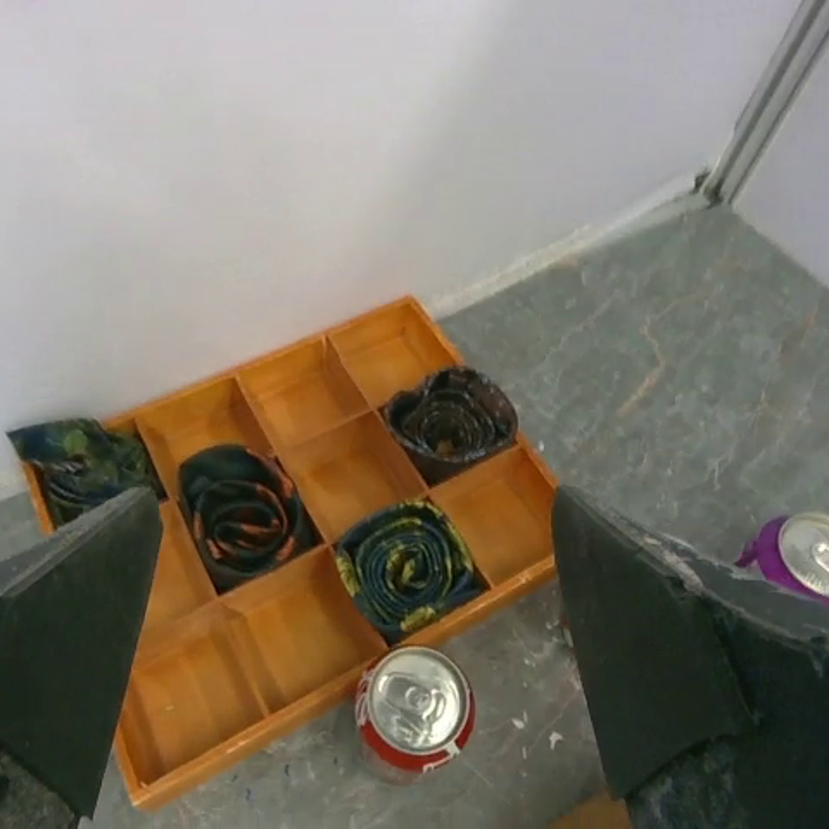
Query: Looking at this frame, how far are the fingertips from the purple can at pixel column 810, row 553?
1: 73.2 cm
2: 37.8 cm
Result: 2
